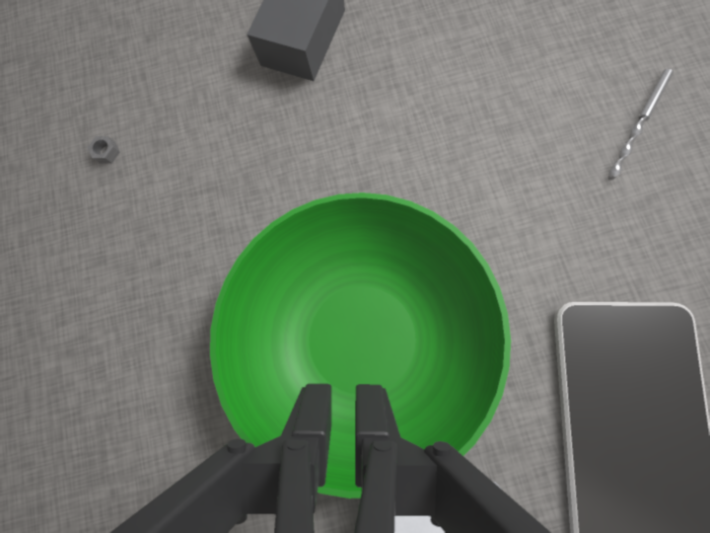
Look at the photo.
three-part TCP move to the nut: Left 6.8 in, then up 4.3 in, then forward 6.6 in.
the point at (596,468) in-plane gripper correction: Right 5.2 in, then down 2.6 in.
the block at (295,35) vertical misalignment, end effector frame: Up 7.0 in.
